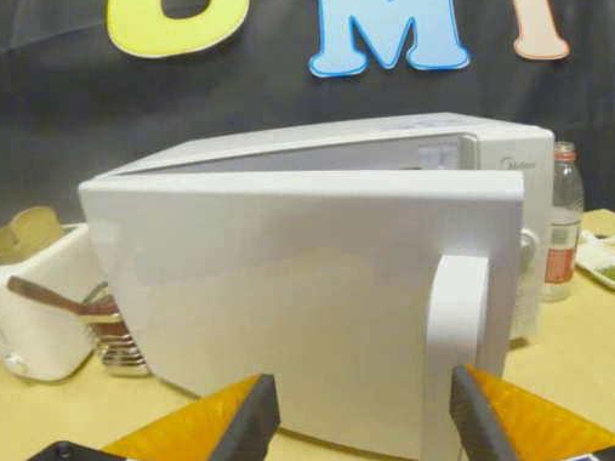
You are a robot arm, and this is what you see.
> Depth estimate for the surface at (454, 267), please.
15.9cm
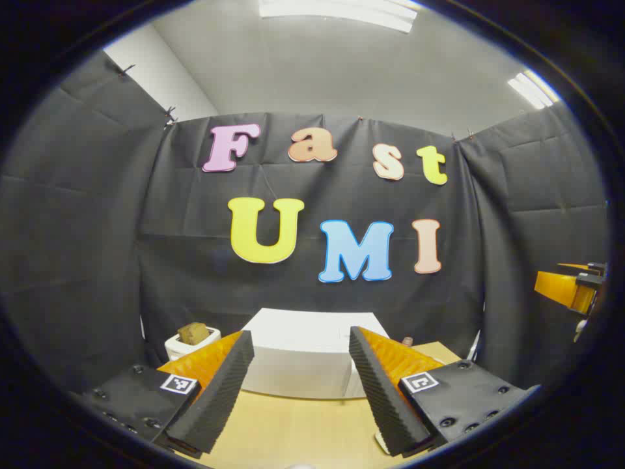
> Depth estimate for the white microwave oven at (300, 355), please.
45.0cm
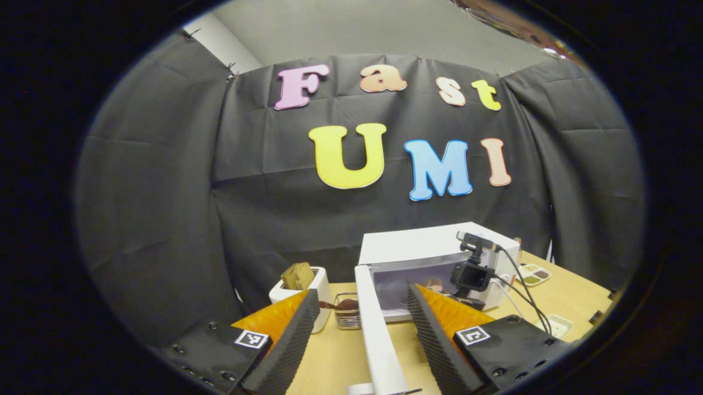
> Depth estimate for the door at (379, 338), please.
16.9cm
